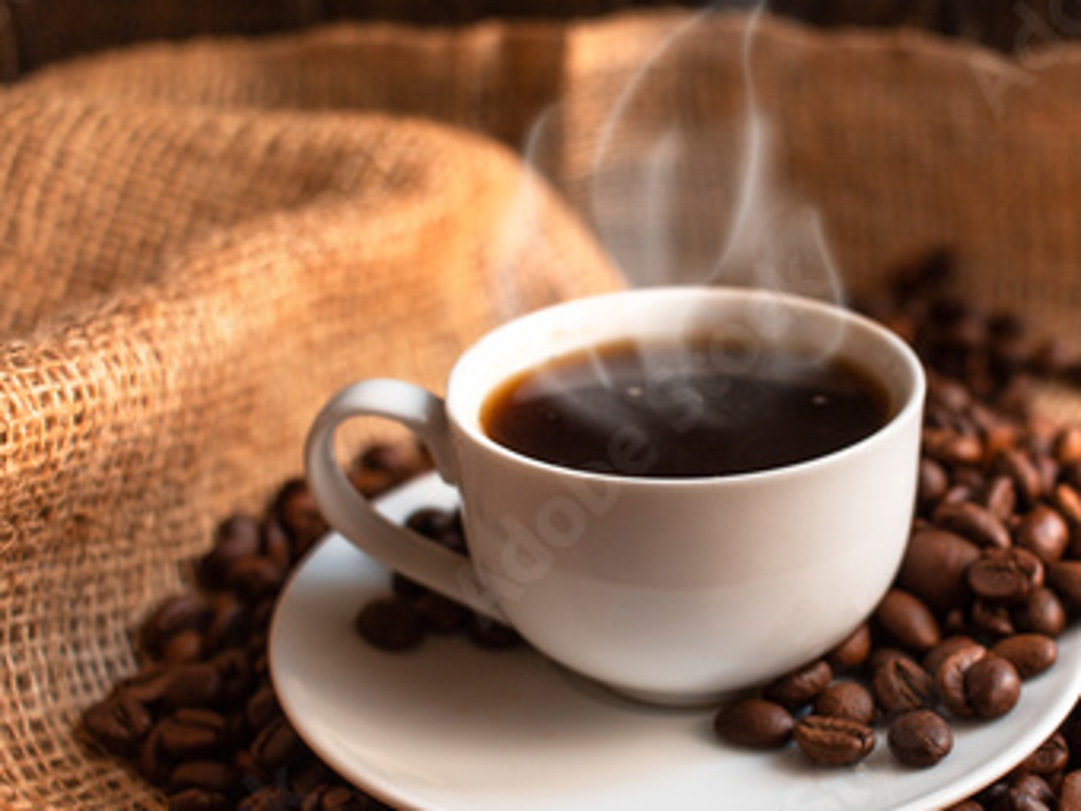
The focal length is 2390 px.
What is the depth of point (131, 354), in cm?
35.9
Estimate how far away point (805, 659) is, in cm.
33.3
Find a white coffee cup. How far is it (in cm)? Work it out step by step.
Location: (650, 535)
Endpoints: (313, 485), (910, 516)
Size in pixels = √((910 - 313)² + (516 - 485)²) = 598 px
True size ≈ 8.0 cm
Depth = focal length × true size / size in pixels = 2390 × 8.0 / 598 = 32.0 cm
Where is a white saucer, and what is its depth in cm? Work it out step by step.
Location: (596, 739)
Endpoints: (278, 688), (996, 777)
Size in pixels = √((996 - 278)² + (777 - 688)²) = 723 px
True size ≈ 9.8 cm
Depth = focal length × true size / size in pixels = 2390 × 9.8 / 723 = 32.4 cm
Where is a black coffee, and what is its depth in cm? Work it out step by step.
Location: (685, 408)
Endpoints: (481, 415), (885, 405)
Size in pixels = √((885 - 481)² + (415 - 405)²) = 404 px
True size ≈ 5.8 cm
Depth = focal length × true size / size in pixels = 2390 × 5.8 / 404 = 34.3 cm
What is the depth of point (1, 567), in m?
0.348
